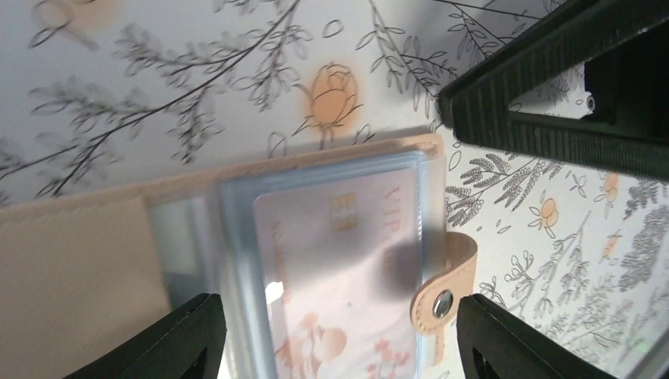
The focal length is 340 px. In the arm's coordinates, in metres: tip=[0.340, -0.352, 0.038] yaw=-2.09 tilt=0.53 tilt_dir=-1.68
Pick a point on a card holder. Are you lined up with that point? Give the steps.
Card holder: pixel (145, 230)
Going straight down, the gripper lands at: (320, 288)
Offset right in the picture ~ -0.046 m
Offset up in the picture ~ 0.026 m
Picture right, in the arm's axes = (cos(yaw), sin(yaw)) = (cos(-2.09), sin(-2.09)) = (-0.496, -0.868)
Picture up, in the arm's axes = (-sin(yaw), cos(yaw)) = (0.868, -0.496)
Move = offset right * picture right + offset up * picture up = -0.046 * (-0.496, -0.868) + 0.026 * (0.868, -0.496) = (0.045, 0.027) m
Target = tip + move = (0.340, -0.352) + (0.045, 0.027) = (0.385, -0.325) m
Length of the move = sqrt(0.045**2 + 0.027**2) = 0.052 m
Lined up (within 0.02 m)? 0.052 >= 0.02, so no
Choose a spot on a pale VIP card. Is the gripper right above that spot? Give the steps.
Pale VIP card: pixel (338, 232)
Going straight down, the gripper lands at: (320, 288)
Offset right in the picture ~ 0.006 m
Offset up in the picture ~ 0.017 m
Picture right, in the arm's axes = (cos(yaw), sin(yaw)) = (cos(-2.09), sin(-2.09)) = (-0.496, -0.868)
Picture up, in the arm's axes = (-sin(yaw), cos(yaw)) = (0.868, -0.496)
Move = offset right * picture right + offset up * picture up = 0.006 * (-0.496, -0.868) + 0.017 * (0.868, -0.496) = (0.012, -0.014) m
Target = tip + move = (0.340, -0.352) + (0.012, -0.014) = (0.352, -0.366) m
Length of the move = sqrt(0.012**2 + (-0.014)**2) = 0.018 m
Lined up (within 0.02 m)? 0.018 < 0.02, so yes
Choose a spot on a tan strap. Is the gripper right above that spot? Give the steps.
Tan strap: pixel (454, 280)
Going straight down, the gripper lands at: (320, 288)
Offset right in the picture ~ 0.043 m
Offset up in the picture ~ -0.002 m
Picture right, in the arm's axes = (cos(yaw), sin(yaw)) = (cos(-2.09), sin(-2.09)) = (-0.496, -0.868)
Picture up, in the arm's axes = (-sin(yaw), cos(yaw)) = (0.868, -0.496)
Move = offset right * picture right + offset up * picture up = 0.043 * (-0.496, -0.868) + (-0.002) * (0.868, -0.496) = (-0.023, -0.036) m
Target = tip + move = (0.340, -0.352) + (-0.023, -0.036) = (0.317, -0.388) m
Length of the move = sqrt((-0.023)**2 + (-0.036)**2) = 0.043 m
Lined up (within 0.02 m)? 0.043 >= 0.02, so no
